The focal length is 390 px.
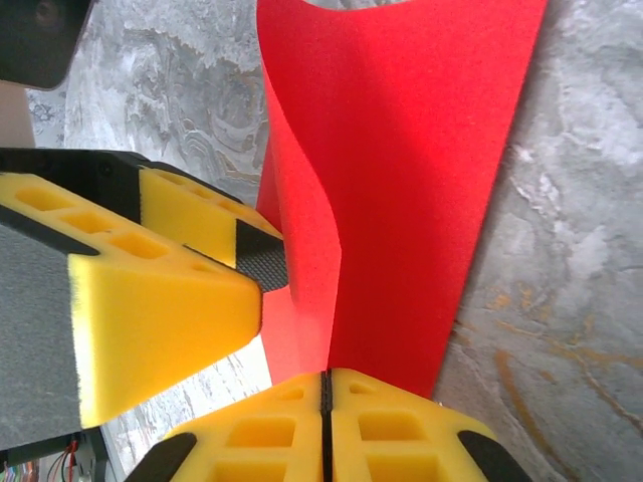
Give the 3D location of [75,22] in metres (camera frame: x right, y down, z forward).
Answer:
(-0.076, -0.067, 0.119)

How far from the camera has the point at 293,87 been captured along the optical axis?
121 millimetres

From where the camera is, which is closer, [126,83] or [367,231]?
[367,231]

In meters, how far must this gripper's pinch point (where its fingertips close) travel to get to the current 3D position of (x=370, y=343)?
0.02

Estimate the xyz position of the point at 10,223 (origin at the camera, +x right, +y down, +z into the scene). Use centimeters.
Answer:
(-5.6, -0.3, 7.0)

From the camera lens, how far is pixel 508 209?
0.08 meters

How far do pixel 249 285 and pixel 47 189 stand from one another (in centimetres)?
5.1

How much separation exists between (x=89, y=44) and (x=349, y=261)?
1.460 feet

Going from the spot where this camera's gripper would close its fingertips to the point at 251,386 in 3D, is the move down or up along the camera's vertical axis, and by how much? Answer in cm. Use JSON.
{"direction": "down", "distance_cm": 2.5}

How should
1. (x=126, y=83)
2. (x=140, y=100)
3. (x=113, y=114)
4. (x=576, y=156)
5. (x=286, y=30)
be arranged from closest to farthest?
(x=576, y=156), (x=286, y=30), (x=140, y=100), (x=126, y=83), (x=113, y=114)

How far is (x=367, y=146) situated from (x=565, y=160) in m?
0.05

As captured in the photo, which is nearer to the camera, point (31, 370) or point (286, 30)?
point (31, 370)

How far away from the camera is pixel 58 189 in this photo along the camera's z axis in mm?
92

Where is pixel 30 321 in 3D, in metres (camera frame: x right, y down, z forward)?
(-0.055, 0.015, 0.072)

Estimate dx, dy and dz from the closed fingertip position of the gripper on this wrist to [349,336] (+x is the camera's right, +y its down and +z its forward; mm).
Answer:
(6, -8, 18)

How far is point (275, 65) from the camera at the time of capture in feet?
0.41

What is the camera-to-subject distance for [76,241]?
7.4 centimetres

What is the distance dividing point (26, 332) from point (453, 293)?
0.288 ft

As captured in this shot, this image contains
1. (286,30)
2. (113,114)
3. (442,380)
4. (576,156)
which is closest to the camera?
(576,156)

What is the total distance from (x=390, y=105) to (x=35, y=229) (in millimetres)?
84

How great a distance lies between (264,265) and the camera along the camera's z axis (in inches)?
5.26

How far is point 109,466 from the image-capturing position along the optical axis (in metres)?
0.35

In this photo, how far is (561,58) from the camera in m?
0.07

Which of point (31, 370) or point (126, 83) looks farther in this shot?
point (126, 83)

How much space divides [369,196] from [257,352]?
86 mm

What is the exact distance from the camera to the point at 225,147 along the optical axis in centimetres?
17.9

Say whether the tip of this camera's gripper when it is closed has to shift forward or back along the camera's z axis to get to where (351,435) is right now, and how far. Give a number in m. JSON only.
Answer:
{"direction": "back", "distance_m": 0.031}
